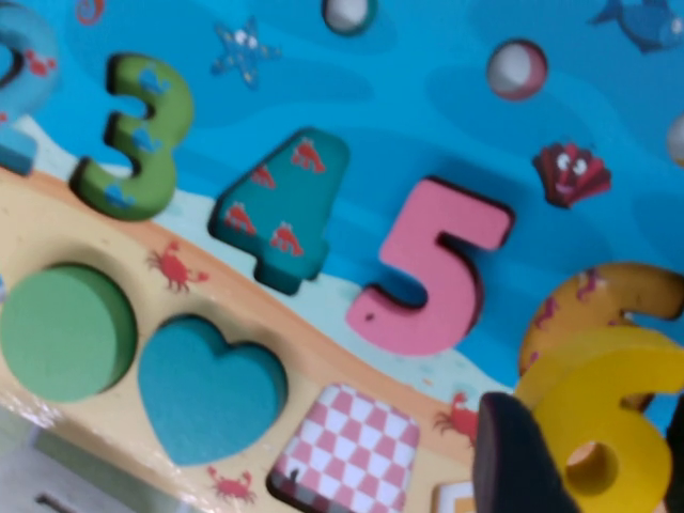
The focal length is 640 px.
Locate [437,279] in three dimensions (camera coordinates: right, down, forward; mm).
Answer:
(23, 3, 145)

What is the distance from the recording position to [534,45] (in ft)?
0.459

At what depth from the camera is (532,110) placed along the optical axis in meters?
0.142

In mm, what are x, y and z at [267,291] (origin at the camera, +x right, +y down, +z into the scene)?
(-16, 7, 161)

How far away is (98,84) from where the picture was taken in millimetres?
164

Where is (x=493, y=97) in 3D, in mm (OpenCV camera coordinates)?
(35, -37, 143)

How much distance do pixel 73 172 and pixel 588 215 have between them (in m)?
0.127

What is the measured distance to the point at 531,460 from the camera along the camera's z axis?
0.089 m

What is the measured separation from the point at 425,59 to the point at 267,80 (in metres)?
0.037

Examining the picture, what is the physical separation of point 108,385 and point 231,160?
6.7cm

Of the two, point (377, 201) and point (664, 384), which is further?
point (377, 201)

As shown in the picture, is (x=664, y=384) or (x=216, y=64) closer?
(x=664, y=384)

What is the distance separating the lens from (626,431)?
11.4 centimetres

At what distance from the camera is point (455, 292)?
144 millimetres

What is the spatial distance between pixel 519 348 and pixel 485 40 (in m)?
0.070

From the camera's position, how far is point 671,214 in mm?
139

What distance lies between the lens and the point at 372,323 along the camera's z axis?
0.498ft

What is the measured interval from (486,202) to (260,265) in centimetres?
5.7

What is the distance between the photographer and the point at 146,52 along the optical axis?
160 mm

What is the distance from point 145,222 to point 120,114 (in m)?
0.028
